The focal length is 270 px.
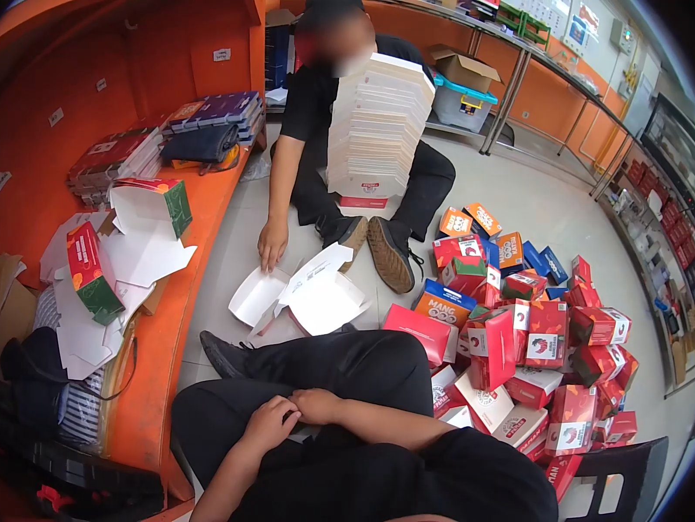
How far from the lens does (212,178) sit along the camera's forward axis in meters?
0.757

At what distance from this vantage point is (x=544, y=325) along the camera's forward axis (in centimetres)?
54.4

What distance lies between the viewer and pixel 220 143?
73.4 cm

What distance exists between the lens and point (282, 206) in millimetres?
767

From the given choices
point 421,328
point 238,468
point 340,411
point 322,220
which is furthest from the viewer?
point 322,220

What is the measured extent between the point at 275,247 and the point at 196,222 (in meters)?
0.241

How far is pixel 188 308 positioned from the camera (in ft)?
1.705

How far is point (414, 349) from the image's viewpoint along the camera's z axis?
0.484m

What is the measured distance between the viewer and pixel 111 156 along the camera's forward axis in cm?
57.7

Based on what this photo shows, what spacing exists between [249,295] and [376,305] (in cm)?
37.0

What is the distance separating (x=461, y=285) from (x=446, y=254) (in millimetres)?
142

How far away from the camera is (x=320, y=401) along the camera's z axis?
44.2cm

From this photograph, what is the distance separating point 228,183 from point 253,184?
0.294m

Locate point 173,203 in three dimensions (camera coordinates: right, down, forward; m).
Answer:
(-0.334, -0.114, 0.431)

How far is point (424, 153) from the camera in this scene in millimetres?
1000

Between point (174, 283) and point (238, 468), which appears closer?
point (238, 468)

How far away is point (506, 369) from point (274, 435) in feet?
1.728

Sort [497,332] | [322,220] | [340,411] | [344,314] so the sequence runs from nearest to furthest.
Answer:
[340,411] → [497,332] → [344,314] → [322,220]

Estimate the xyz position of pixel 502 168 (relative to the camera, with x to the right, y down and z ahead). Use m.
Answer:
(1.155, -0.681, 1.657)

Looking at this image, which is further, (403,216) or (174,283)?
(403,216)

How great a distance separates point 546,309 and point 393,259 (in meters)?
0.482

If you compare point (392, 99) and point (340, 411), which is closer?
point (340, 411)

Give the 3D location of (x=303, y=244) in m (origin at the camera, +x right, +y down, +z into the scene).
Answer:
(-0.146, -0.057, 0.892)
